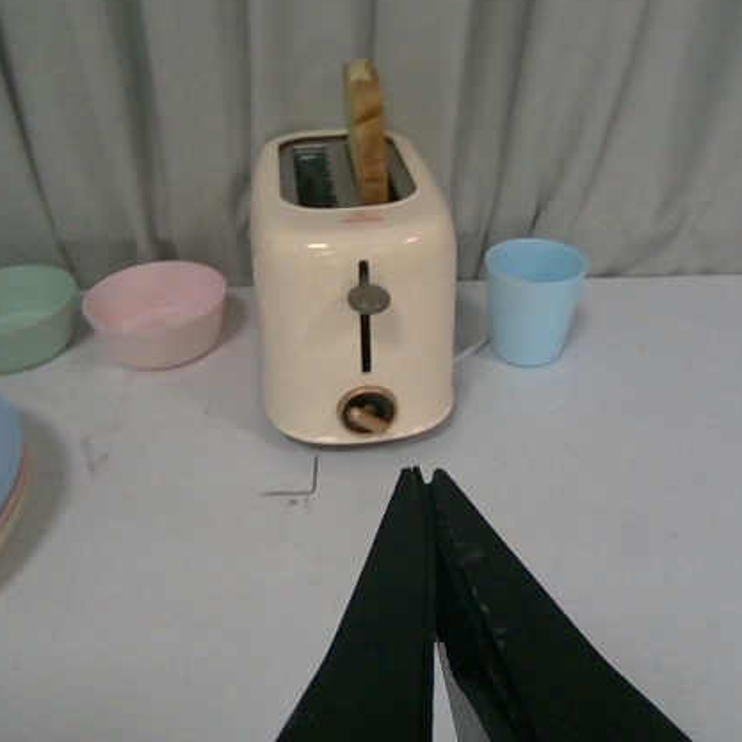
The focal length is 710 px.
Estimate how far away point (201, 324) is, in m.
0.570
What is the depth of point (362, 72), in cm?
46.2
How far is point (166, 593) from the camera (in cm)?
39.5
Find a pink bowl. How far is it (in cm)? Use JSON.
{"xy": [152, 314], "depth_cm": 63.6}
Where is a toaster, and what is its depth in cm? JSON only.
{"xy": [354, 280], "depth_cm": 41.5}
